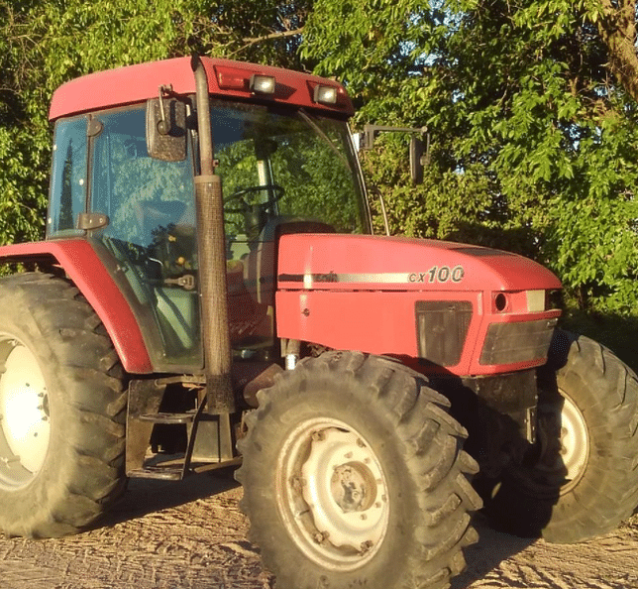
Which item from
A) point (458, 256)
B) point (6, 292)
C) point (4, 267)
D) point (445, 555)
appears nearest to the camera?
point (445, 555)

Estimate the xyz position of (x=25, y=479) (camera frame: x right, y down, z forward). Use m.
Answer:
(-1.61, 1.01, 5.12)

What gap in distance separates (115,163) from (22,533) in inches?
78.0

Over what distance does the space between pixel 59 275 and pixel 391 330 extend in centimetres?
212

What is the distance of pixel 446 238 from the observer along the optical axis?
33.7 ft

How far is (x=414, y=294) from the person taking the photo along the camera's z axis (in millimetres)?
4246

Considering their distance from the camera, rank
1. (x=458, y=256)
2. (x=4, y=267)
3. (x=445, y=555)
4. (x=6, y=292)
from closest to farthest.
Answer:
(x=445, y=555), (x=458, y=256), (x=6, y=292), (x=4, y=267)

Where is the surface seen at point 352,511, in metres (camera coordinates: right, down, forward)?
(0.14, 0.90, 3.88)

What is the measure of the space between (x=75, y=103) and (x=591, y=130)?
14.9ft

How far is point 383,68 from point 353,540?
5570 mm

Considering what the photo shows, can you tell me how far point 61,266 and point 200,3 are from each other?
17.4 feet

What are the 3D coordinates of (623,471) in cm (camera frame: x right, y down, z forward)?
(147, 85, 456)

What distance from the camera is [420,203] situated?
33.4 ft

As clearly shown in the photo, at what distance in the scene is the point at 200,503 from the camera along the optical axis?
5.62 meters

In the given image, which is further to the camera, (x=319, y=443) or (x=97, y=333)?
(x=97, y=333)

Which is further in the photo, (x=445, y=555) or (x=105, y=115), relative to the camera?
(x=105, y=115)

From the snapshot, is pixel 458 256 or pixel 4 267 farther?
pixel 4 267

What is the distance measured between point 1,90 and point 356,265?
840 cm

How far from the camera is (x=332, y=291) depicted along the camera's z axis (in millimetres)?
4487

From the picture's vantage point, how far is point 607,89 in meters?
8.47

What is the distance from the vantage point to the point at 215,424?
15.0 feet

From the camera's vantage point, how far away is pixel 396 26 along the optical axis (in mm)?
7775

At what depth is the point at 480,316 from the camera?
4.13 meters
